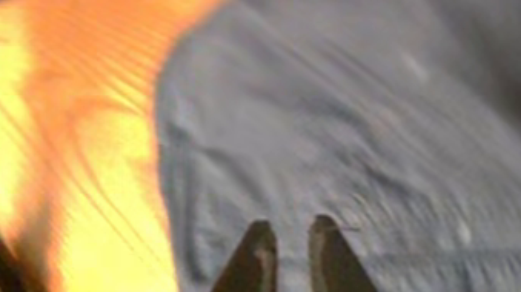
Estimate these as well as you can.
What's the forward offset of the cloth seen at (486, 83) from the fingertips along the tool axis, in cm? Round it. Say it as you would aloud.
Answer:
nine centimetres
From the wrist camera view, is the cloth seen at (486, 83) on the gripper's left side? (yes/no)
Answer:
no
